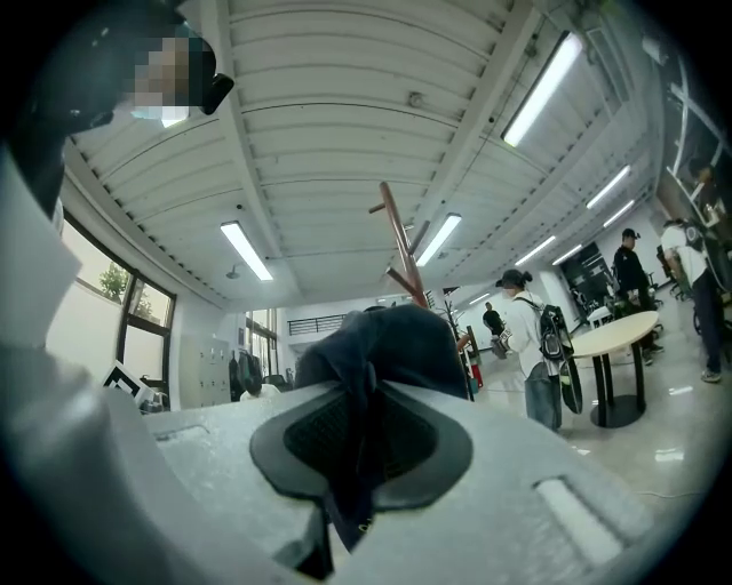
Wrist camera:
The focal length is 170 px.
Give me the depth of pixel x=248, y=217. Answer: around 1.70 m
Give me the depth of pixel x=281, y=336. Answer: around 5.10 m
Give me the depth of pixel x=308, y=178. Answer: around 1.50 m
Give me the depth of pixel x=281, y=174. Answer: around 1.37 m
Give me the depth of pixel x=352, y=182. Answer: around 1.65 m
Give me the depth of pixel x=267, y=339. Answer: around 4.96 m
